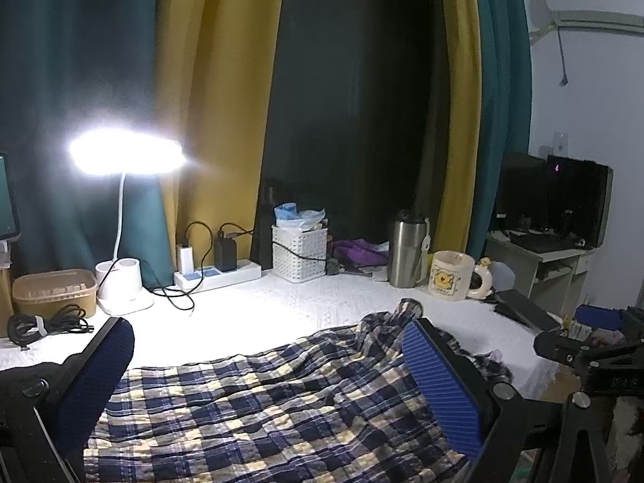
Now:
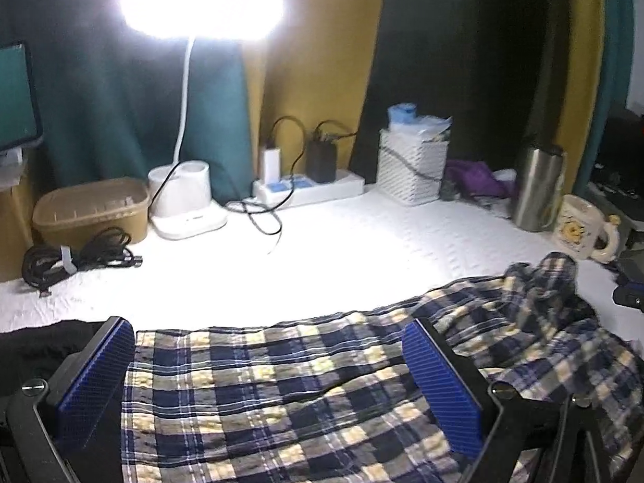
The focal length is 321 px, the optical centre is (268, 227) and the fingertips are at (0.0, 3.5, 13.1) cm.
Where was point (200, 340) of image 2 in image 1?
[135, 374]
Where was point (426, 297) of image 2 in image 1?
[293, 343]
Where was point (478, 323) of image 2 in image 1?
[327, 354]
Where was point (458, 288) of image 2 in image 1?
[319, 335]
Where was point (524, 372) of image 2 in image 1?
[356, 379]
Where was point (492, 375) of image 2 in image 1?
[337, 386]
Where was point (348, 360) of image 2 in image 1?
[231, 382]
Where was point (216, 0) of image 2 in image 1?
[139, 150]
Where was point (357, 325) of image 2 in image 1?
[239, 362]
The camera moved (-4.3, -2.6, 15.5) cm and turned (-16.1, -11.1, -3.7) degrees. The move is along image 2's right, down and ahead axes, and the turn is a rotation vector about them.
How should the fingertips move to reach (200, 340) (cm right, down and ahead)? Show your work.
Same point in image 1: (135, 374)
Lens distortion: too large to triangulate
Estimated depth ≈ 25.0 cm
Right of the camera ≈ -5.6 cm
Down from the camera ≈ 9.4 cm
Offset = (right, down, depth) - fingertips = (-5.6, 9.4, 25.0) - (0.0, 3.5, 13.1) = (-5.6, 5.9, 11.9) cm
Between the fingers? no
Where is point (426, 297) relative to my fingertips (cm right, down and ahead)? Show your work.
Same point in image 1: (293, 343)
Lens distortion: too large to triangulate
Estimated depth ≈ 28.4 cm
Right of the camera ≈ 15.7 cm
Down from the camera ≈ 7.0 cm
Offset = (right, down, depth) - fingertips = (15.7, 7.0, 28.4) - (0.0, 3.5, 13.1) = (15.7, 3.5, 15.3) cm
Between the fingers? no
